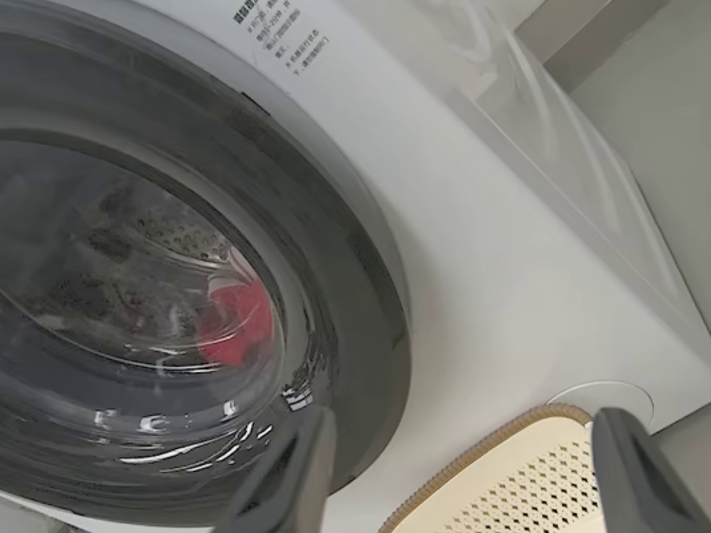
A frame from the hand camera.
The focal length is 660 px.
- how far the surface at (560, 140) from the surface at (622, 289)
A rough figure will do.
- roughly 17cm
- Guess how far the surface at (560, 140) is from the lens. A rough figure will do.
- Looks like 58cm.
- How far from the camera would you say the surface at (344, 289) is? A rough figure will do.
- 42cm.
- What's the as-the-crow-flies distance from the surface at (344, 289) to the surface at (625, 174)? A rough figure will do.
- My estimate is 45cm.
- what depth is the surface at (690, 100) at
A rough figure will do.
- Somewhere near 83cm.
